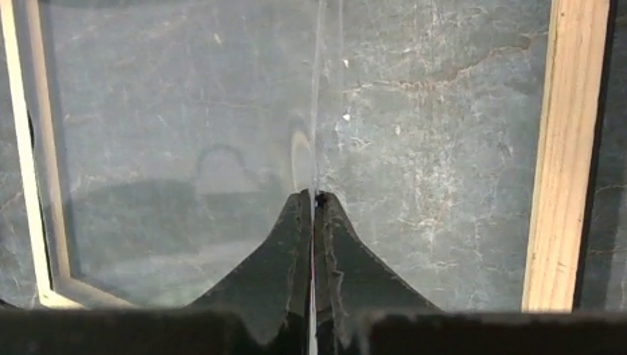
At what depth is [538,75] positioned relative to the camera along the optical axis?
0.207 metres

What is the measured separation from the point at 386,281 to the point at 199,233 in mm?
253

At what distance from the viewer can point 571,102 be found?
19.8 centimetres

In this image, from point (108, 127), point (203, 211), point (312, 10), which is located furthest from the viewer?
point (108, 127)

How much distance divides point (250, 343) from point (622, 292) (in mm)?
209

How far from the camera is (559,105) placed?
20.1 cm

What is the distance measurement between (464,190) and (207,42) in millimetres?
146

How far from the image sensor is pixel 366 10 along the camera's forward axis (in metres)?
0.237

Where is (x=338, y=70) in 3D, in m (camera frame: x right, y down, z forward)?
(0.011, -0.047, 0.252)

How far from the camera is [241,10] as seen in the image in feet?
0.894

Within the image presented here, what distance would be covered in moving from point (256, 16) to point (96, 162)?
0.161 metres

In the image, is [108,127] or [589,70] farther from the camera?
[108,127]

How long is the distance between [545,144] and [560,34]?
0.040m

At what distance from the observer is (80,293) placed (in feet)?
1.322

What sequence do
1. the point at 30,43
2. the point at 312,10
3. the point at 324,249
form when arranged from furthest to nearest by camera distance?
1. the point at 30,43
2. the point at 312,10
3. the point at 324,249

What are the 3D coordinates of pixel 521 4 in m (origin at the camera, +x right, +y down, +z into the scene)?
(0.074, -0.062, 0.203)

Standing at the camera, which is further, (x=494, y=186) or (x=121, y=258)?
(x=121, y=258)

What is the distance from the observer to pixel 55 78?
1.204ft

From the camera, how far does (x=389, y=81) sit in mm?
240

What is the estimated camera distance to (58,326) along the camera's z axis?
34mm

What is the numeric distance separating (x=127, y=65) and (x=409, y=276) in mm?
194

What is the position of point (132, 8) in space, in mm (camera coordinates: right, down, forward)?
(-99, -92, 313)

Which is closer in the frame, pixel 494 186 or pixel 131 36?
pixel 494 186
